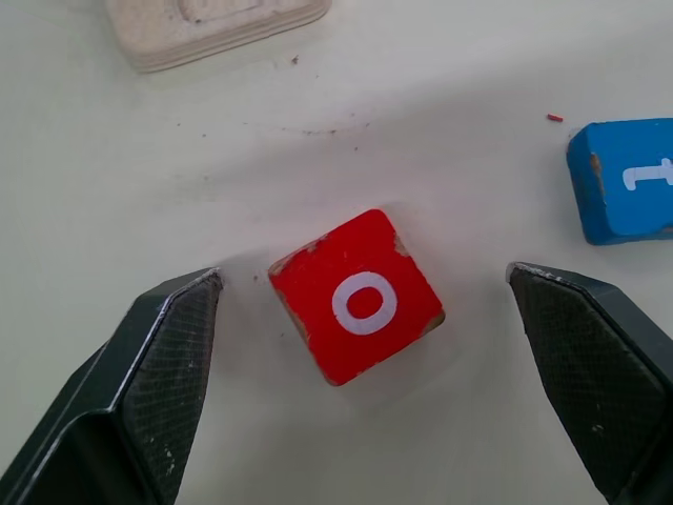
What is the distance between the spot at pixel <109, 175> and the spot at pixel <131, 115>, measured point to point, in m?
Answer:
0.018 metres.
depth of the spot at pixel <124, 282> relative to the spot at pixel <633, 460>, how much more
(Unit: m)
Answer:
0.042 metres.
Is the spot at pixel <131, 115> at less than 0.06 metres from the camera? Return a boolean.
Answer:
False
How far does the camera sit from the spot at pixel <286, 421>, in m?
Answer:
0.097 metres.
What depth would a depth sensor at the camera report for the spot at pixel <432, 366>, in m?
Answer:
0.101 metres.
